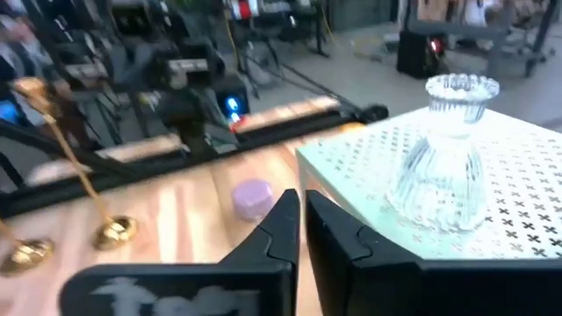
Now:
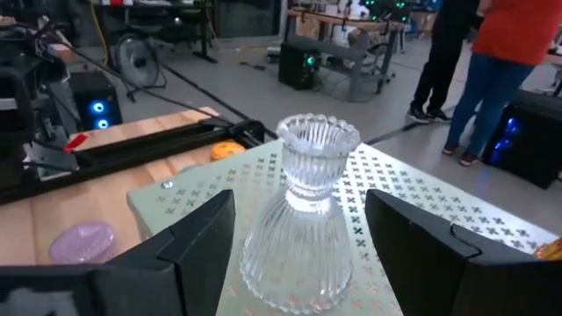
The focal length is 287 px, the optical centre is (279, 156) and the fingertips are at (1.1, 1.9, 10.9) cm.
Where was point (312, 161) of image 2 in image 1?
[455, 107]
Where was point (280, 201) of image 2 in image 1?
[423, 146]
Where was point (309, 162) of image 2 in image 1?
[453, 108]
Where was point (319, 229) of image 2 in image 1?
[459, 164]
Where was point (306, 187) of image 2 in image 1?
[448, 129]
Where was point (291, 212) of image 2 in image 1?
[436, 151]
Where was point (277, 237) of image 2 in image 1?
[420, 173]
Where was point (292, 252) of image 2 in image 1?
[435, 183]
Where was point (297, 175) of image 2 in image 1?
[441, 120]
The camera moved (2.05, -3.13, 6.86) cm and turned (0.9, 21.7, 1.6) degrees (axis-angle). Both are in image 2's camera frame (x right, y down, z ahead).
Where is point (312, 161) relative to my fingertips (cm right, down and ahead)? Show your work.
Match in image 1: (455, 107)
Lens distortion: small
With the camera's turn undone = (455, 107) rotated by (-0.9, -21.7, -1.6) degrees = (327, 115)
Disparity in y = 115 - 161 = -46 px
Pixels from centre = 115 - 156 = -41 px
Depth = (focal length * move down - pixels from centre * move ahead) / disparity = (287 * (-3.13) - (-41) * 6.86) / (-46) = (-898.31 - (-281.26)) / (-46) = -617.05 / (-46) = 13.4 cm
Right of the camera = (x - centre x) * depth / focal length = (312 - 279) * 13.4 / 287 = 1.5 cm
Down from the camera = (y - centre y) * depth / focal length = (161 - 156) * 13.4 / 287 = 0.2 cm
Offset = (right, down, depth) - fingertips = (1.5, 0.2, 13.4) - (1.1, 1.9, 10.9) = (0.4, -1.7, 2.5) cm
Is that point where the fingertips would close? no
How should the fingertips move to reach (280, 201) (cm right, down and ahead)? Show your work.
Match in image 1: (423, 146)
Lens distortion: small
With the camera's turn undone = (423, 146) rotated by (-0.9, -21.7, -1.6) degrees = (304, 149)
Disparity in y = 149 - 201 = -52 px
Pixels from centre = 149 - 156 = -7 px
Depth = (focal length * move down - pixels from centre * move ahead) / disparity = (287 * (-3.13) - (-7) * 6.86) / (-52) = (-898.31 - (-48.02)) / (-52) = -850.29 / (-52) = 16.4 cm
Right of the camera = (x - centre x) * depth / focal length = (280 - 279) * 16.4 / 287 = 0.1 cm
Down from the camera = (y - centre y) * depth / focal length = (201 - 156) * 16.4 / 287 = 2.6 cm
Offset = (right, down, depth) - fingertips = (0.1, 2.6, 16.4) - (1.1, 1.9, 10.9) = (-1.0, 0.7, 5.5) cm
Is that point where the fingertips would close? no
